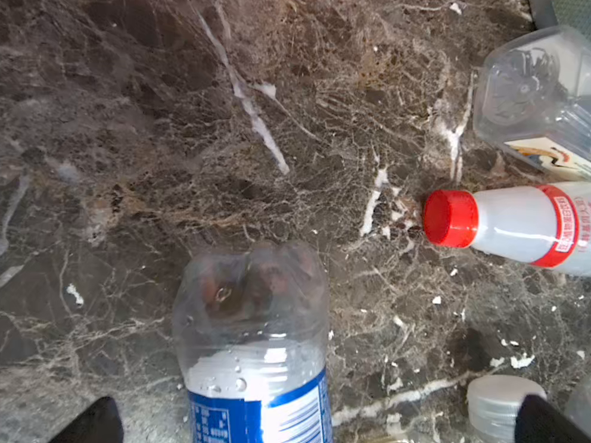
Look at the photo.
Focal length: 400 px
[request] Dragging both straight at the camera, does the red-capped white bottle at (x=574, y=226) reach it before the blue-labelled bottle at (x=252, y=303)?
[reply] No
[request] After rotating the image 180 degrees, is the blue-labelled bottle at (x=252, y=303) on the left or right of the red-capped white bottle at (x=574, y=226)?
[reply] Right
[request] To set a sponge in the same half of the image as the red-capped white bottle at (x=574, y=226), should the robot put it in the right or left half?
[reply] Right
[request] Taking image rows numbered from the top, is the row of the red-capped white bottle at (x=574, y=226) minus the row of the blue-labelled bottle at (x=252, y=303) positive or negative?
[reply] Negative
